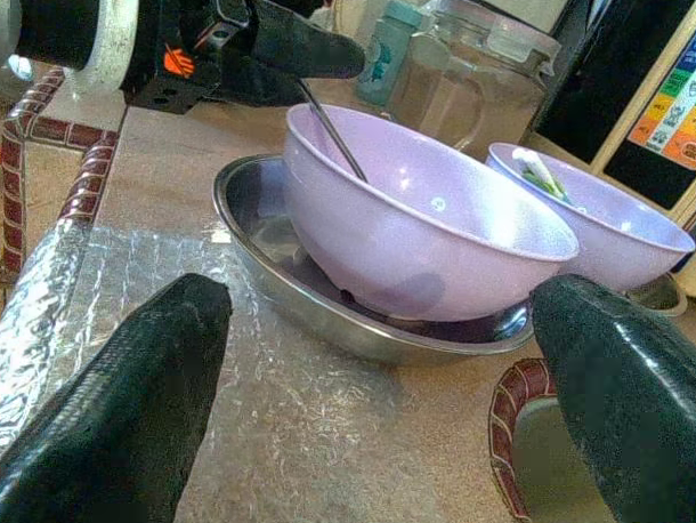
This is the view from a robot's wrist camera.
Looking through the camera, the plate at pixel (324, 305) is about 15 centimetres away.
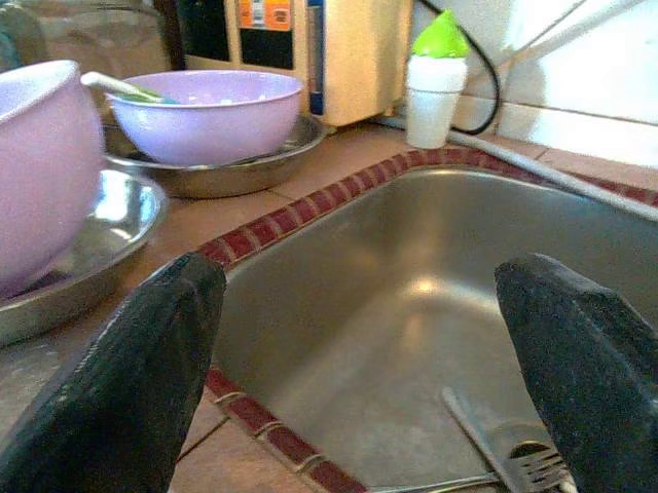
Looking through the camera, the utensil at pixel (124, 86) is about 24 centimetres away.
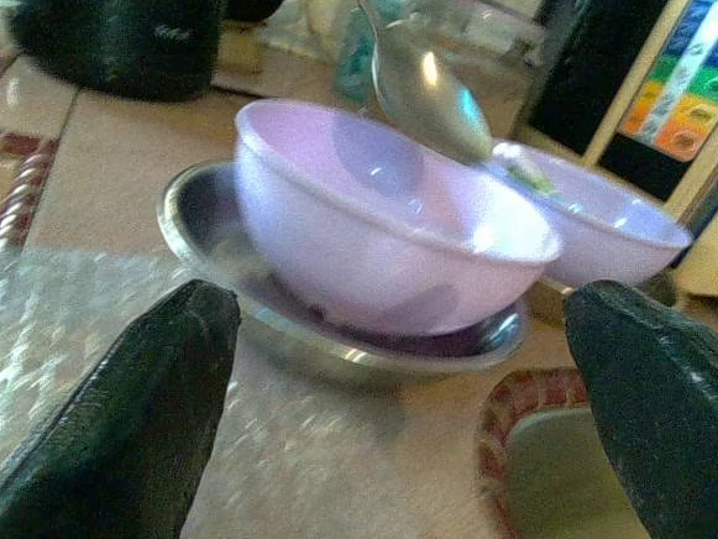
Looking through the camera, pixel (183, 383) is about 7 centimetres away.
